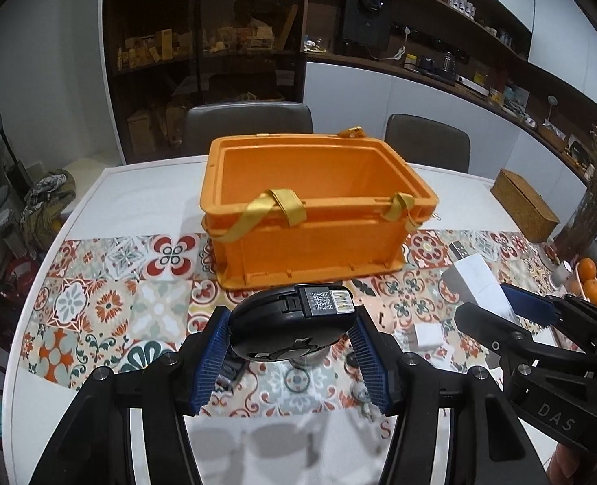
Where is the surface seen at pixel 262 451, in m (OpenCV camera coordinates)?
(-0.036, 0.224, 0.198)

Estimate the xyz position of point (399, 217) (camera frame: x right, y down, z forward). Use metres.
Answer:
(0.123, -0.030, 0.288)

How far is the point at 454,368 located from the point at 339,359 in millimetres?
177

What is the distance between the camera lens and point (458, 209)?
0.551 meters

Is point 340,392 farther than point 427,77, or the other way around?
point 427,77

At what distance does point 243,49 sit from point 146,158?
70.7 cm

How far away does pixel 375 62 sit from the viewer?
927mm

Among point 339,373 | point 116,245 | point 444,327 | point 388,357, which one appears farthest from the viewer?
point 116,245

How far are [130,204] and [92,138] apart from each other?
1252 mm

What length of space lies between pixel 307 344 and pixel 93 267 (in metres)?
0.431

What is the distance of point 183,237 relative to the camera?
0.401 meters

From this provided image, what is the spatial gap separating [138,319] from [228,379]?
16.2cm

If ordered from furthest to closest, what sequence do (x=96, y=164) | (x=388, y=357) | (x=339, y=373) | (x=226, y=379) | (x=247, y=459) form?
(x=96, y=164)
(x=339, y=373)
(x=226, y=379)
(x=247, y=459)
(x=388, y=357)

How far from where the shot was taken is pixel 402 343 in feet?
0.995

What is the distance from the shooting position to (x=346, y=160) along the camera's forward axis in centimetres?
41.9

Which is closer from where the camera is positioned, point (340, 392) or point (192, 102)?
point (340, 392)

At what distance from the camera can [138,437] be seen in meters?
0.177

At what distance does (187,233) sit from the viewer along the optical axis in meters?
0.407

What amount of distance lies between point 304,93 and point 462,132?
617mm

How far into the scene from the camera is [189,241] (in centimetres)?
39.6

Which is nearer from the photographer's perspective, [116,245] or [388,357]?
[388,357]

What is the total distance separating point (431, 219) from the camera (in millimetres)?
506

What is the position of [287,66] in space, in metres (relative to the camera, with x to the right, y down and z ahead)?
(-0.058, -1.138, 1.327)
